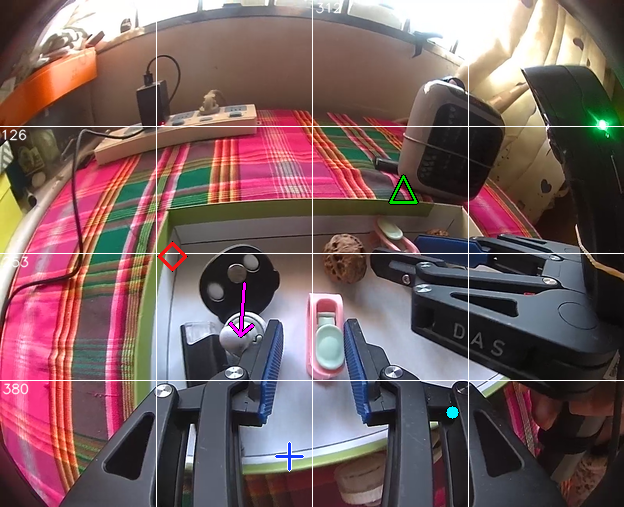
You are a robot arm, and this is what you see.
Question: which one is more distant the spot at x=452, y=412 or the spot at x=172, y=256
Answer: The spot at x=172, y=256 lies farther out.

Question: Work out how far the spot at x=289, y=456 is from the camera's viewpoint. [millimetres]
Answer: Roughly 91 mm.

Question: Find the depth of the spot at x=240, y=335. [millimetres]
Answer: 103 mm.

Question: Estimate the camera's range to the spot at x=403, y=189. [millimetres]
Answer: I'd estimate 248 mm.

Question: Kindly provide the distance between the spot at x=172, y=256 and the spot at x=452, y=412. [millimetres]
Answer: Around 170 mm.

